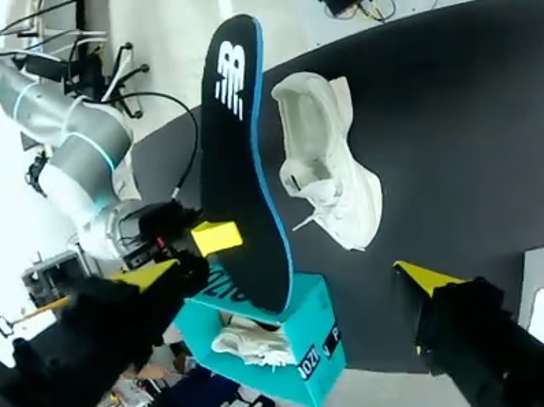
Measured from the camera, the surface at column 86, row 10 is two thousand five hundred twenty-seven millimetres away.
From the camera's viewpoint, the closer of the surface at column 447, row 21 and the surface at column 361, row 119 is the surface at column 447, row 21.
The depth at the surface at column 362, row 109 is four hundred thirteen millimetres.
The surface at column 372, row 273 lies at roughly four hundred ninety-nine millimetres from the camera.
